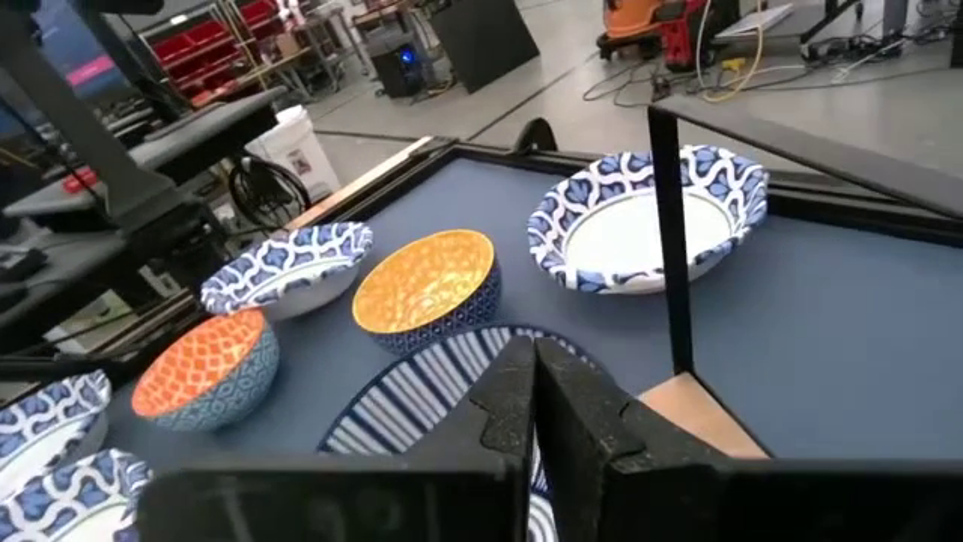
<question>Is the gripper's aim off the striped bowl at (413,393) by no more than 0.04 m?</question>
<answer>Nope</answer>
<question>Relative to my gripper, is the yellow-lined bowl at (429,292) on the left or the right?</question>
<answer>left</answer>
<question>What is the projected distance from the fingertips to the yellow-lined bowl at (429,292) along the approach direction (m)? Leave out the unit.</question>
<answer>0.308</answer>
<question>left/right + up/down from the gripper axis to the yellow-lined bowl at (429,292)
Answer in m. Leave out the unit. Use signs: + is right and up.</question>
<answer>(-0.063, -0.114)</answer>
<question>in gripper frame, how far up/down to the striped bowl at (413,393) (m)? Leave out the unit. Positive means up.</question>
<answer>-0.056</answer>
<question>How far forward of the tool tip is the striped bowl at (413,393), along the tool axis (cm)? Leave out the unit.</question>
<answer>6.7</answer>
